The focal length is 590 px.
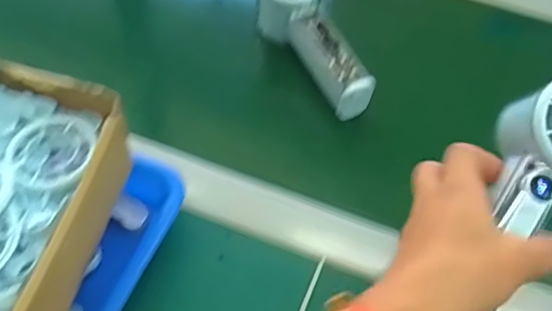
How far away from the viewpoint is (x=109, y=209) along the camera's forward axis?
15.41 inches

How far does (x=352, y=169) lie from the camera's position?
2.232 feet

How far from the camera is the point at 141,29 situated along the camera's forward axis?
2.738 ft

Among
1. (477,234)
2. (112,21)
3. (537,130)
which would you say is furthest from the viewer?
(112,21)

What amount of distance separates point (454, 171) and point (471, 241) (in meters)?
0.056

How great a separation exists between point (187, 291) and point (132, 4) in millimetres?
523

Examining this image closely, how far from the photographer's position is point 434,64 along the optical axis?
65.7 centimetres

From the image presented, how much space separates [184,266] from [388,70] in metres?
0.364

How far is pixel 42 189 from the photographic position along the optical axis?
36.1 centimetres

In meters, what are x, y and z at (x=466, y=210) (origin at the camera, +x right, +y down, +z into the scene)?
(0.099, 0.029, 0.302)

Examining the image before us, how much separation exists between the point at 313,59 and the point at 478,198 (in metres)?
0.230

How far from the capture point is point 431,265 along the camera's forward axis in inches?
11.09

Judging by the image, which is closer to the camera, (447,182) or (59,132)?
(447,182)

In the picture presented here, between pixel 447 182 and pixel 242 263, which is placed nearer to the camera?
pixel 447 182

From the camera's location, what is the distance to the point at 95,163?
0.343 meters

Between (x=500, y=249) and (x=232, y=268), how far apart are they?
19.3 centimetres

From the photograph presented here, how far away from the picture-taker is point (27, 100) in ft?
1.308

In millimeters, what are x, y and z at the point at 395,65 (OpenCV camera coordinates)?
(136, -103, 662)

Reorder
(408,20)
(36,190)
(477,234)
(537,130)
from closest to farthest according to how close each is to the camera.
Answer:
(477,234), (537,130), (36,190), (408,20)

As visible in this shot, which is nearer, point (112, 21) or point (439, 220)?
point (439, 220)

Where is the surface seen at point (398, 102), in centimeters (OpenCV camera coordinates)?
(14.1, -6.1, 67.3)

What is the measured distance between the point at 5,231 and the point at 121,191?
0.277 feet

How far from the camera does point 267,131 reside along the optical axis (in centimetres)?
64.7
